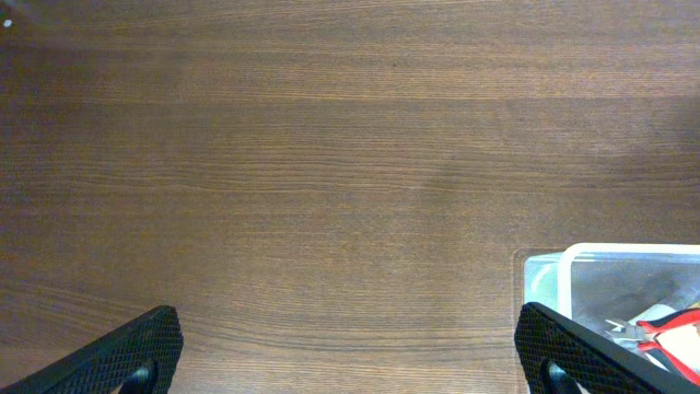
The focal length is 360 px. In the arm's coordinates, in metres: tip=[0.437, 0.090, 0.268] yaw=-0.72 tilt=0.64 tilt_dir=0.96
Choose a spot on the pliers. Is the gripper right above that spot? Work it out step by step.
Pliers: pixel (642, 333)
Going straight down, the gripper lands at: (370, 279)
Error right in the image: about 0.251 m
Error up in the image: about -0.045 m
Image right, in the arm's axes = (cos(yaw), sin(yaw)) = (cos(-0.72), sin(-0.72)) = (0.752, -0.659)
Image up, in the arm's axes = (-sin(yaw), cos(yaw)) = (0.659, 0.752)
Move = error right * image right + error up * image up = 0.251 * (0.752, -0.659) + (-0.045) * (0.659, 0.752) = (0.159, -0.199) m
New position = tip + move = (0.437, 0.090) + (0.159, -0.199) = (0.596, -0.109) m
Length of the move = sqrt(0.159^2 + (-0.199)^2) = 0.255 m
Lined up (within 0.02 m)? 0.255 >= 0.02, so no
